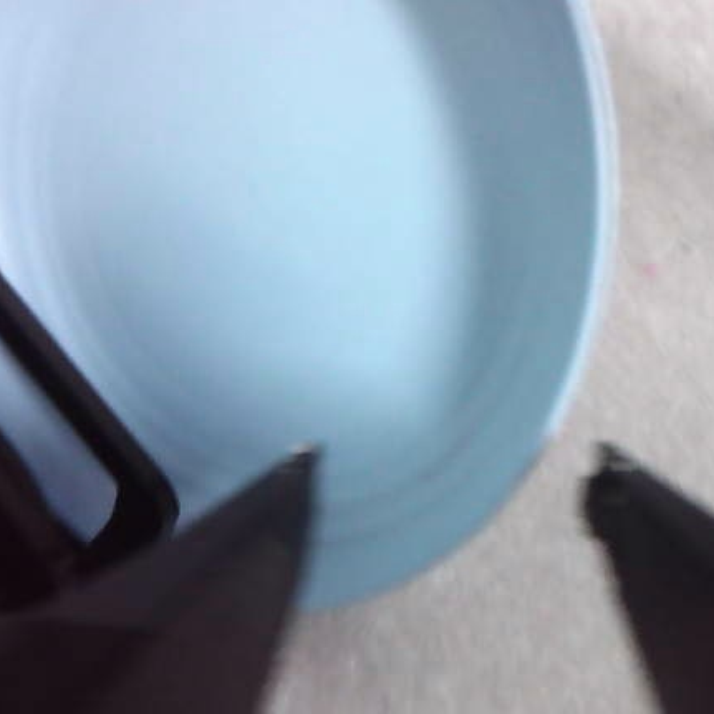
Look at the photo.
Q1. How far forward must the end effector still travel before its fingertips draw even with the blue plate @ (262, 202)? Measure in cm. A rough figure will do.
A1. Approx. 9 centimeters.

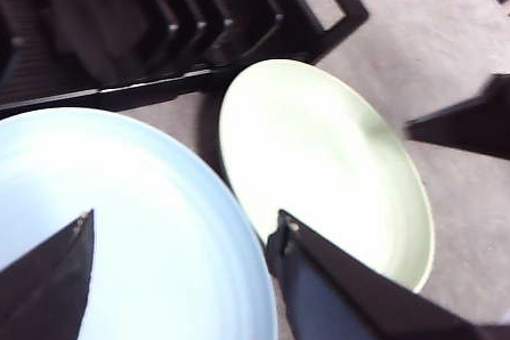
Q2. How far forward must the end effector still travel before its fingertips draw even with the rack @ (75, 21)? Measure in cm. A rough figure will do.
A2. Approx. 24 centimeters.

